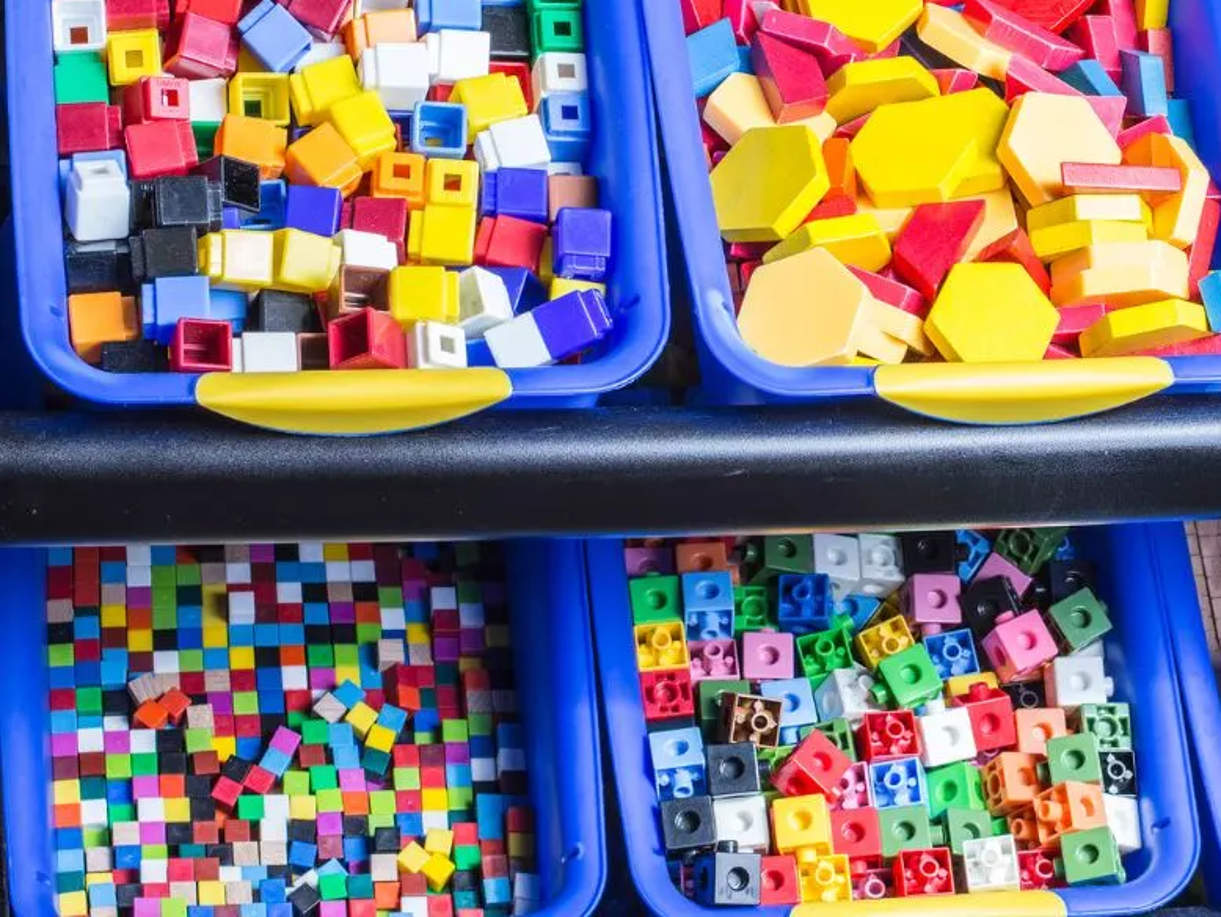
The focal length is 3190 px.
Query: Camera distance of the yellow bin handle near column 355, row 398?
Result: 95.8 cm
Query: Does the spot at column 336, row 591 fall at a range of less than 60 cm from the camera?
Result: No
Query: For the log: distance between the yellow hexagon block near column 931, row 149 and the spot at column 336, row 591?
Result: 25.5 cm
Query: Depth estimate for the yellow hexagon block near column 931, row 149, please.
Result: 108.0 cm
